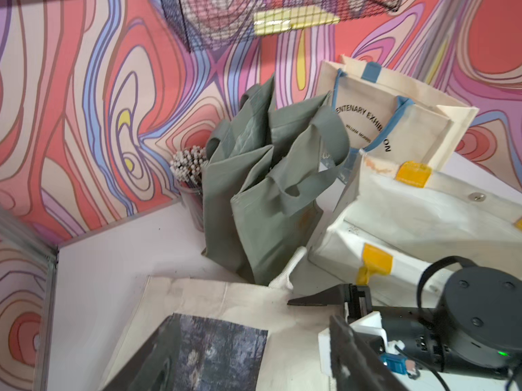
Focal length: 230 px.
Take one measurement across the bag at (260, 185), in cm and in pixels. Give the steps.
True size ≈ 33.2 cm
Edges: (225, 267), (297, 103)
Apparent size = √((297 − 225)² + (267 − 103)²) = 179 px
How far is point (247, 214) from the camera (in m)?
0.292
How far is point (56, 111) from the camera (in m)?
0.421
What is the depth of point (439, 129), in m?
0.408
